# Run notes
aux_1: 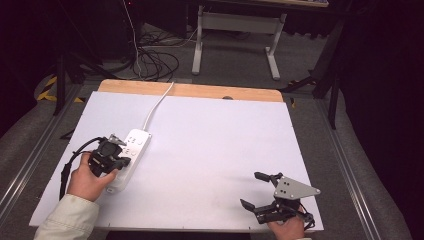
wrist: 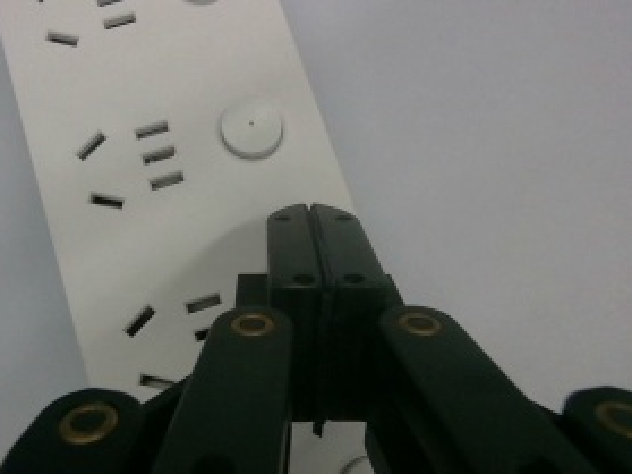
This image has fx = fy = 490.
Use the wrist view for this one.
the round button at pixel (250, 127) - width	0.014 metres
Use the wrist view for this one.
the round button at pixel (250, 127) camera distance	0.117 metres
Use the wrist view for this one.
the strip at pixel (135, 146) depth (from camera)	0.117 metres
